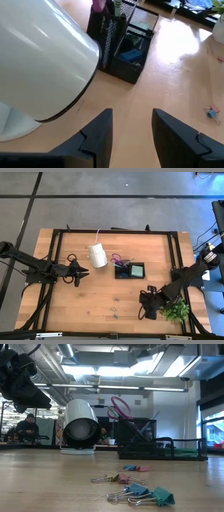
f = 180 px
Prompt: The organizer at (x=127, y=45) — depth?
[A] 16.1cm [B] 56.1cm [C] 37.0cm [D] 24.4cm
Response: [C]

